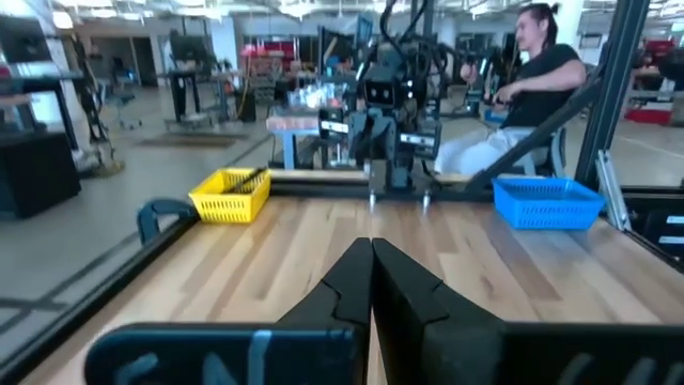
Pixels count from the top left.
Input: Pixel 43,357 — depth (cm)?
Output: 33.2 centimetres
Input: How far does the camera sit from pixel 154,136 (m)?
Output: 4.858 metres
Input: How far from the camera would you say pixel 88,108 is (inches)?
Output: 157.6 inches
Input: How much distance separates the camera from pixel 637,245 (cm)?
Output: 53.4 centimetres
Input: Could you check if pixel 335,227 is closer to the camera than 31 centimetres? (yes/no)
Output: No
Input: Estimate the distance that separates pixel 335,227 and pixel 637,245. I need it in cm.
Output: 47.9 centimetres
